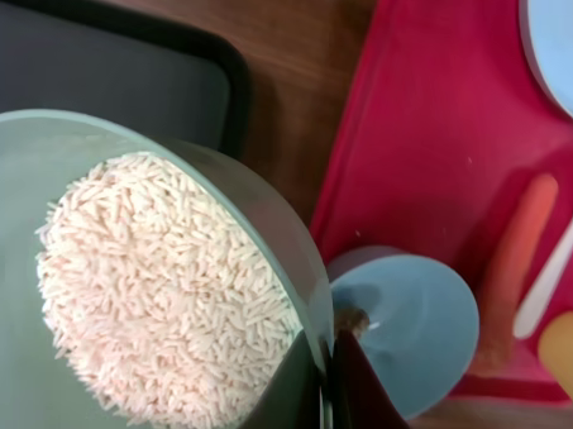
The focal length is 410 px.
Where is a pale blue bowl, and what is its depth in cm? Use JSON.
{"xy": [411, 292], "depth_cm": 28.7}
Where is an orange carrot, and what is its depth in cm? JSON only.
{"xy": [501, 285], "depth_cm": 29.6}
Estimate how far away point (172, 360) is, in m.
0.113
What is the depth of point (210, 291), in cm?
10.8
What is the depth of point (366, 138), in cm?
25.6
